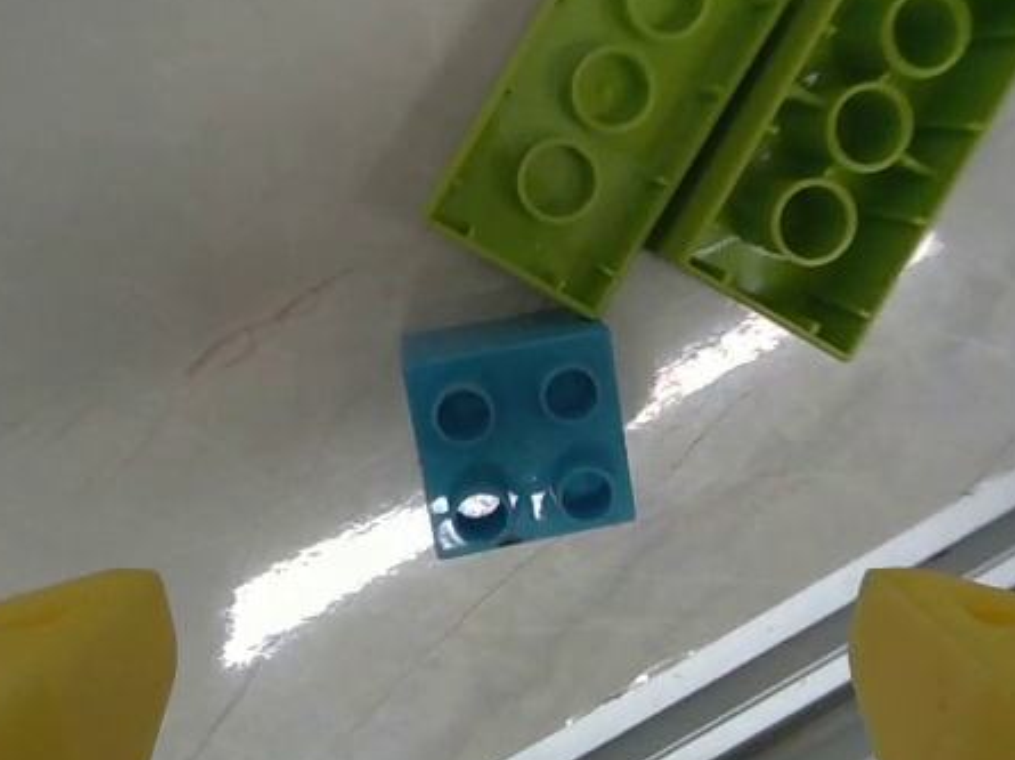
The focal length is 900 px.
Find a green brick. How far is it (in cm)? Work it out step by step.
Location: (662, 7)
Endpoints: (529, 30), (706, 136)
Apparent span = √((706 − 529)² + (136 − 30)²) = 206 px
Physical span ≈ 3.1 cm
Depth = focal length × physical span / apparent span = 900 × 3.1 / 206 = 13.5 cm
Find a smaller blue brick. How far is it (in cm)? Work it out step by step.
Location: (514, 395)
Endpoints: (501, 322), (537, 538)
Apparent span = √((537 − 501)² + (538 − 322)²) = 219 px
Physical span ≈ 3.4 cm
Depth = focal length × physical span / apparent span = 900 × 3.4 / 219 = 14.0 cm
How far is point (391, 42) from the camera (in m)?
0.142
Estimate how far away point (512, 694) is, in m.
0.163
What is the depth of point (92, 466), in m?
0.147
